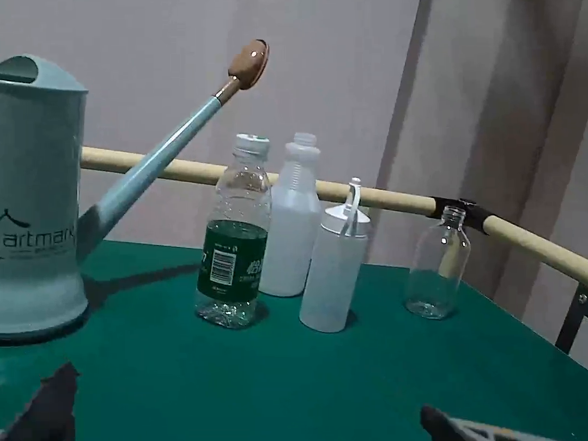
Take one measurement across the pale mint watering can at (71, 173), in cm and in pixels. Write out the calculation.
Physical size ≈ 20.5 cm
Endpoints: (65, 71), (81, 316)
Apparent size = √((81 - 65)² + (316 - 71)²) = 246 px
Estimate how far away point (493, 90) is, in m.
1.89
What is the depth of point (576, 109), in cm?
186.6
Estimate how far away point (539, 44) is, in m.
1.86
